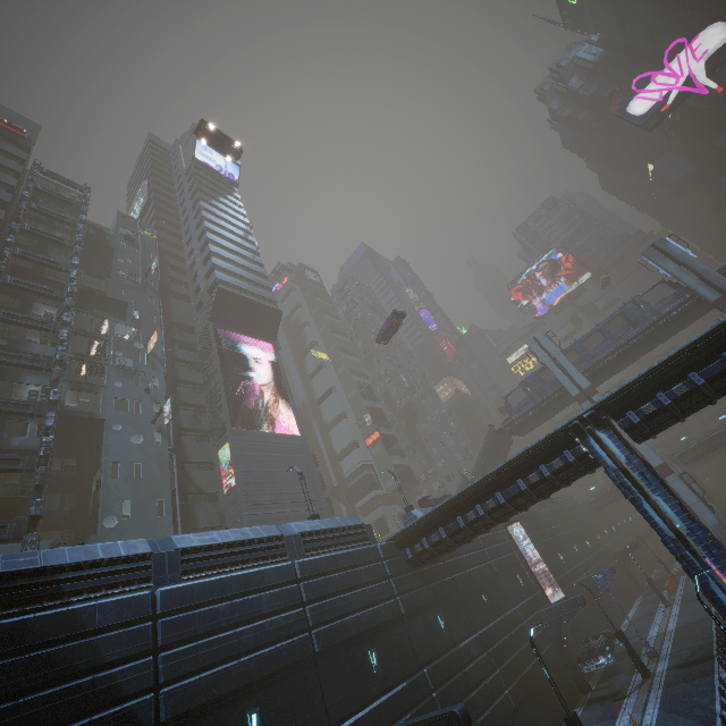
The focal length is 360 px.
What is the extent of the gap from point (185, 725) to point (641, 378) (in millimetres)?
21136

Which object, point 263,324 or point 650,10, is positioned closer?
point 263,324

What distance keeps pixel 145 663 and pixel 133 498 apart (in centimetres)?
1765

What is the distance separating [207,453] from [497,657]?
90.1 feet

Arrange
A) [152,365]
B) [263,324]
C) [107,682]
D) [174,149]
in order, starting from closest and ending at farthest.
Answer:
[107,682], [152,365], [263,324], [174,149]

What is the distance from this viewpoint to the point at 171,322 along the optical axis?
42969mm

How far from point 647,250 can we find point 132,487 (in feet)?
168

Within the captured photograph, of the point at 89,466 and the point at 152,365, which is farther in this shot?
the point at 152,365

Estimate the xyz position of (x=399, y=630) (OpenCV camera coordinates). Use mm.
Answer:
(1880, 13626, 18516)

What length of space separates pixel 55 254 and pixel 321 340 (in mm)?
47070

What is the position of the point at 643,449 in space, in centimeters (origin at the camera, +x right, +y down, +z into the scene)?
(2591, 801, 3350)

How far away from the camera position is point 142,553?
13523 mm

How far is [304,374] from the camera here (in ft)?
243

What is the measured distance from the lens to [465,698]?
18359 mm

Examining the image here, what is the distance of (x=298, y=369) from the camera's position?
7581 centimetres

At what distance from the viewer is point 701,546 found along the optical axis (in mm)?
13523

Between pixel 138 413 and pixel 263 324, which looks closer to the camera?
pixel 138 413

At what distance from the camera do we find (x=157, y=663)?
11.5 meters

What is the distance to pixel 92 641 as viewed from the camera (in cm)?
1076

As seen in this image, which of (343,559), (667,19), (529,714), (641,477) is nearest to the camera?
(641,477)

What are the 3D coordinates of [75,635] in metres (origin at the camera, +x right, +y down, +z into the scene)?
(-8.43, 8.00, 10.64)

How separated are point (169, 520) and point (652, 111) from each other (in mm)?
75260

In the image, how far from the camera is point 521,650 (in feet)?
76.9
